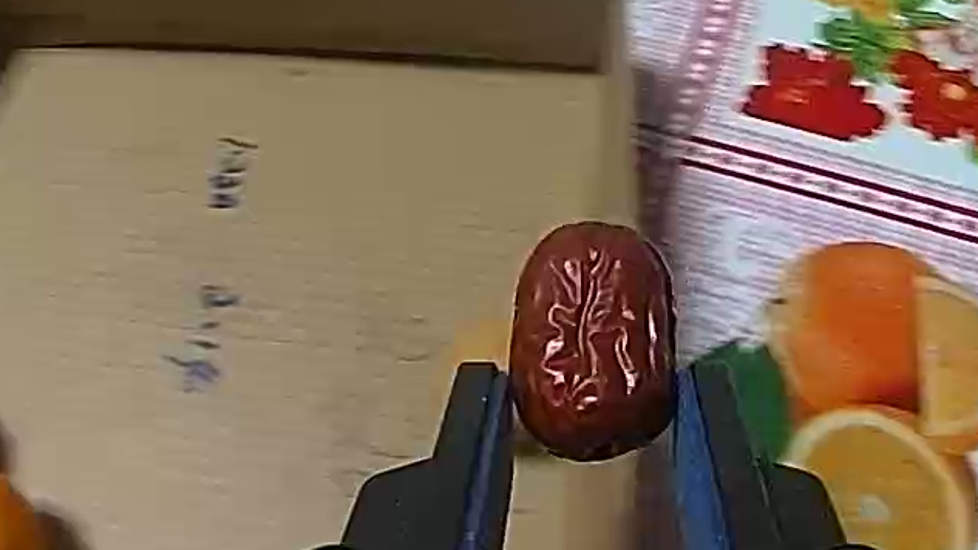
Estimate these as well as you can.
Am I right that the wrinkled red date located at [589, 343] is wider than 0.9 centimetres? yes
What length does the wrinkled red date located at [589, 343] have, in cm? 3.2
At what distance from the camera does the cardboard box located at [108, 161] appear, in cm? 24.2
What is the depth value of the wrinkled red date located at [589, 343], in cm? 12.1
